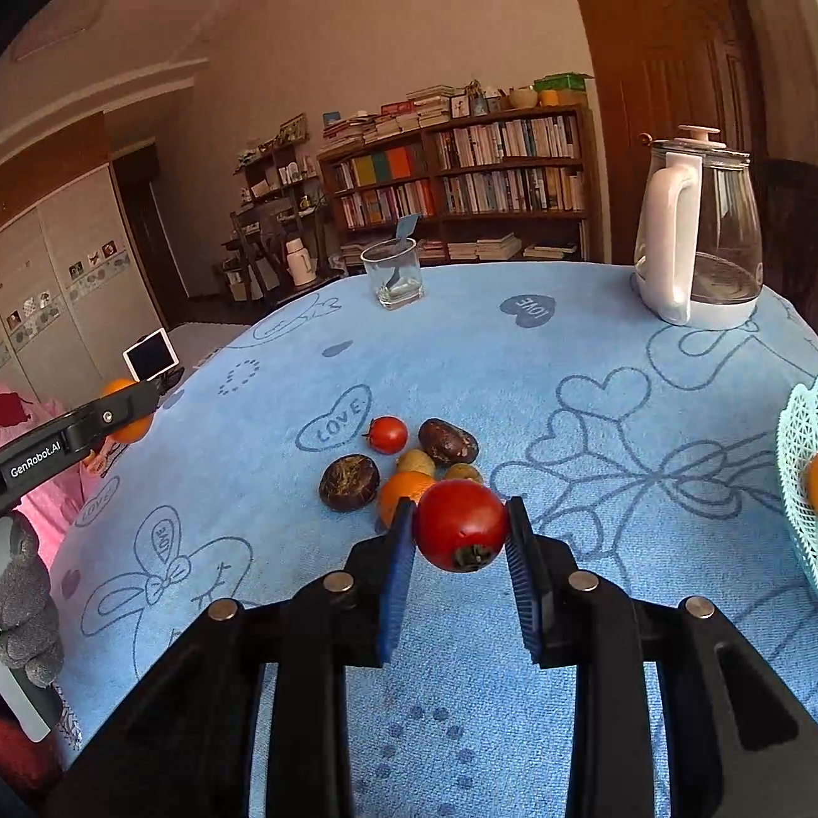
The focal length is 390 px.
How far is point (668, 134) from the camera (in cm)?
124.5
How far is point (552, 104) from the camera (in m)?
1.259
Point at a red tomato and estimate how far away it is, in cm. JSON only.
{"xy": [459, 523], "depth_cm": 10.5}
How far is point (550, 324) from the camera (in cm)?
37.5
